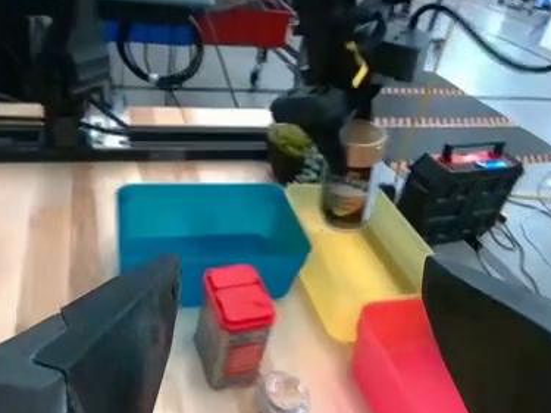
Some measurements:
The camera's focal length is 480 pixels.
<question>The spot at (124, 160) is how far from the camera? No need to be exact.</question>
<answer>65 centimeters</answer>
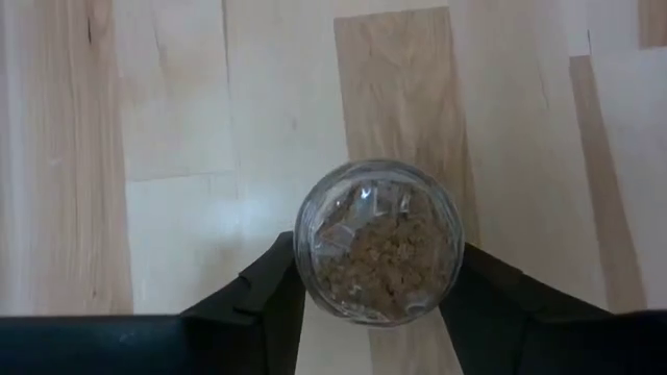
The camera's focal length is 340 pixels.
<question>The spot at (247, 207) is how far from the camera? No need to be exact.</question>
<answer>13 centimeters</answer>
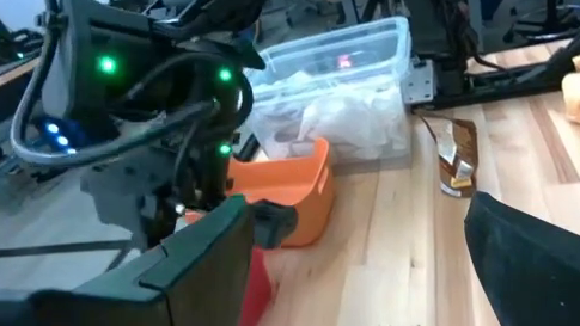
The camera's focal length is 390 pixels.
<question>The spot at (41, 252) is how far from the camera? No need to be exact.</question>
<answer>244 centimeters</answer>
